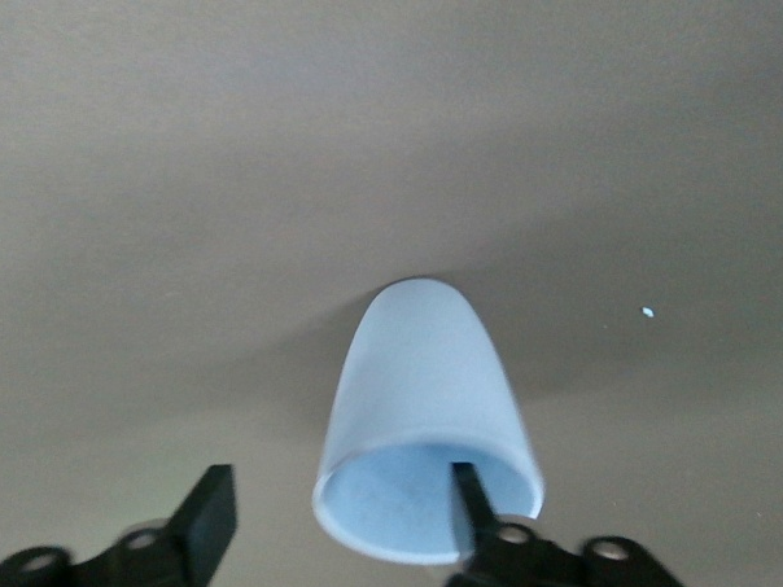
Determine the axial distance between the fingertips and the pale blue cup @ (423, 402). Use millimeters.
10 mm
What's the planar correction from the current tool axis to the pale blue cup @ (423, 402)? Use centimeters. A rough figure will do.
3 cm right, 3 cm up
